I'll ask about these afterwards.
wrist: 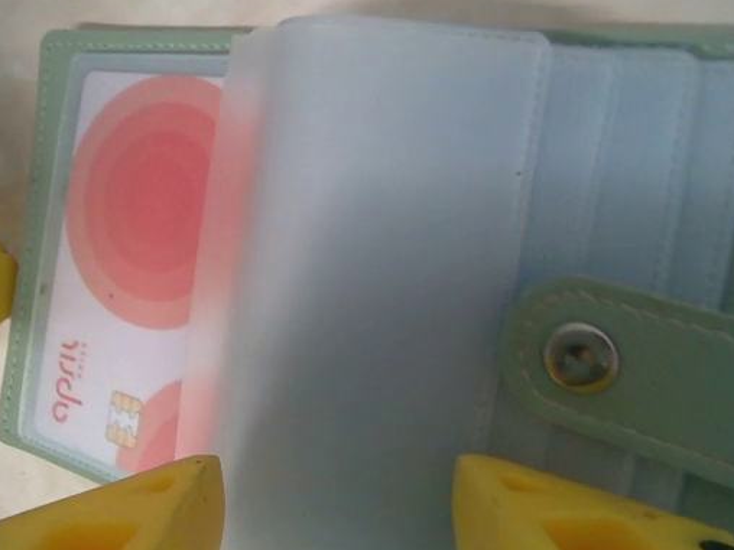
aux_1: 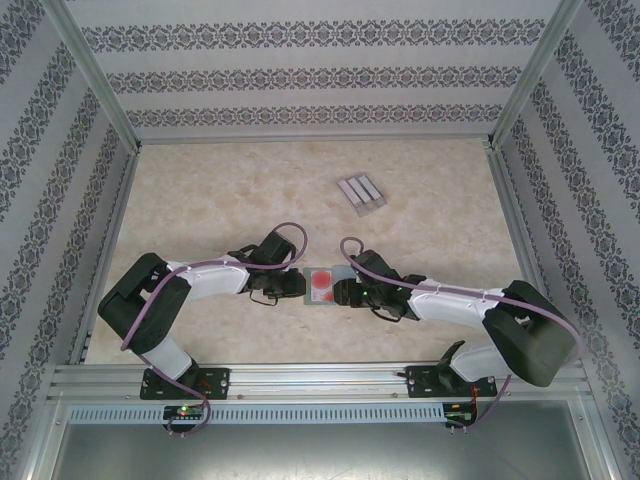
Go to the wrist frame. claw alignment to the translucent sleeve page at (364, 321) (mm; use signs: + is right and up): [+4, +25]
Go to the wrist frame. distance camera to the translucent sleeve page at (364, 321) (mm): 92
